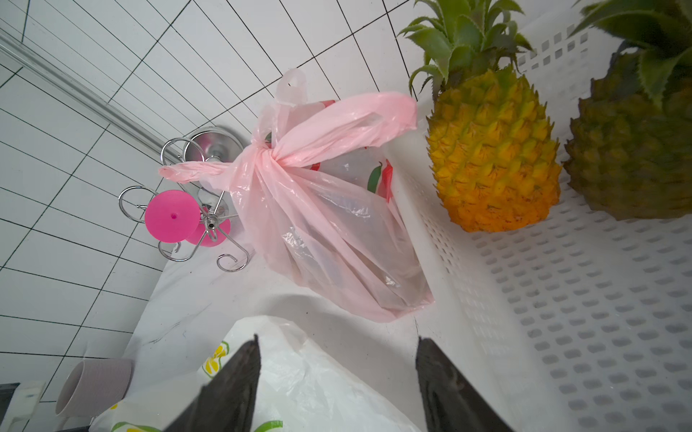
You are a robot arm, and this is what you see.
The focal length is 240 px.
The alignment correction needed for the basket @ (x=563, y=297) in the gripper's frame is 7.9 inches to the right and 2.7 inches down.
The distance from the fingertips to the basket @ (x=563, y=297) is 9.3 inches.
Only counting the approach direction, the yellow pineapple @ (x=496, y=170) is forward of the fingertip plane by 4.9 inches.
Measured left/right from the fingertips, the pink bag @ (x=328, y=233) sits 0.3 inches to the left.
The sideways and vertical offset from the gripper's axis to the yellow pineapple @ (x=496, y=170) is 4.9 inches to the right and 1.3 inches up.
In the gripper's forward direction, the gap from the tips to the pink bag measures 4.6 inches.
